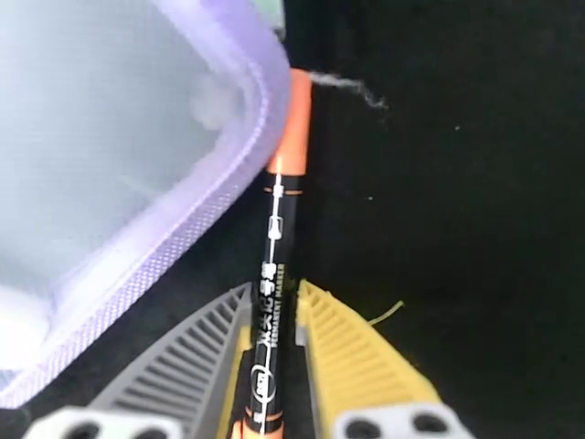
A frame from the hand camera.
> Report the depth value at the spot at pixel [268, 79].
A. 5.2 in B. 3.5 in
A
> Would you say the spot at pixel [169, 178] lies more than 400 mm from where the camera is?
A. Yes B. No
B
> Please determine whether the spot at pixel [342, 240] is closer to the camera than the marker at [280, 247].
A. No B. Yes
A
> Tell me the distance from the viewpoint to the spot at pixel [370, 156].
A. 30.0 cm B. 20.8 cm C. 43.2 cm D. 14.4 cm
D
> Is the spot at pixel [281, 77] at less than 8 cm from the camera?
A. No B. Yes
A
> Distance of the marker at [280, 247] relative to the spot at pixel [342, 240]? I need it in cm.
3.1 cm
